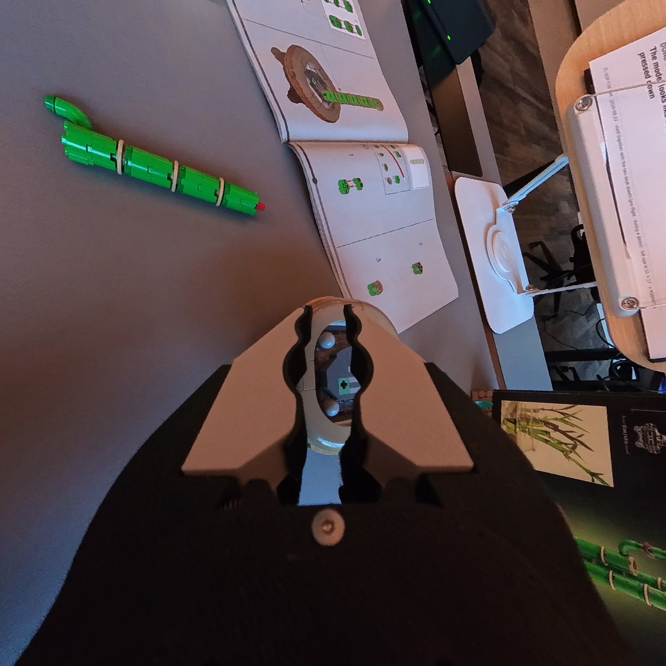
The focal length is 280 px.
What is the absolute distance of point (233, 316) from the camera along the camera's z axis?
0.624 feet

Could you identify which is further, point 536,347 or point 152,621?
point 536,347

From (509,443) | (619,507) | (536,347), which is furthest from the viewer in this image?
(536,347)

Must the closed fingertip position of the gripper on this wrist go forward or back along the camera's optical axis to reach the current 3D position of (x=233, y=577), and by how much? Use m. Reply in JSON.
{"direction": "back", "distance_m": 0.109}

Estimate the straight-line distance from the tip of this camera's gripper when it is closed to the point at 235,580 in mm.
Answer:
122

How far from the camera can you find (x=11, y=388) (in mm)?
128

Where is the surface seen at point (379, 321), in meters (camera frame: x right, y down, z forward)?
(0.032, -0.008, 0.194)

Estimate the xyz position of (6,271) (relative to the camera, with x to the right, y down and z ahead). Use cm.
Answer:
(-15.4, -2.9, 13.2)

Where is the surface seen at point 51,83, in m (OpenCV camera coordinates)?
(-0.152, -0.135, 0.151)

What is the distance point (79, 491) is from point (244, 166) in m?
0.222

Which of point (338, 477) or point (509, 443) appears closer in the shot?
point (509, 443)

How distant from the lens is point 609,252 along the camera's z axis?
262mm

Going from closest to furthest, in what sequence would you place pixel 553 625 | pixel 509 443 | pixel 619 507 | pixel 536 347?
pixel 553 625, pixel 509 443, pixel 619 507, pixel 536 347

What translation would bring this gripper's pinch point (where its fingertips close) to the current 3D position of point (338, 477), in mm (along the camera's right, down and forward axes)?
(6, 127, 66)

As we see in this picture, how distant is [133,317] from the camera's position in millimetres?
158

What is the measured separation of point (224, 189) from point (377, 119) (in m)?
0.212

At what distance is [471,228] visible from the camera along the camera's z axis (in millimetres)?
389

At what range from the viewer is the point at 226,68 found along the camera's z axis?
8.32 inches

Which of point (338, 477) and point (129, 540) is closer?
point (129, 540)

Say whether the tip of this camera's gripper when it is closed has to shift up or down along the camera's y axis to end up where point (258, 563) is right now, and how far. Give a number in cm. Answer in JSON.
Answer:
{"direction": "down", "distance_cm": 5.1}

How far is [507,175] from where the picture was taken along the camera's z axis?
7.691 feet

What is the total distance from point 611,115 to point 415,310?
24.5 centimetres

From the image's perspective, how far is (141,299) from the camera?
0.530ft

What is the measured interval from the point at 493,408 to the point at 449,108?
422mm

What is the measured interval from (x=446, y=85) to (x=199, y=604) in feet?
1.898

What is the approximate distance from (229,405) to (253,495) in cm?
2.8

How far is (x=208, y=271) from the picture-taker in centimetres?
18.5
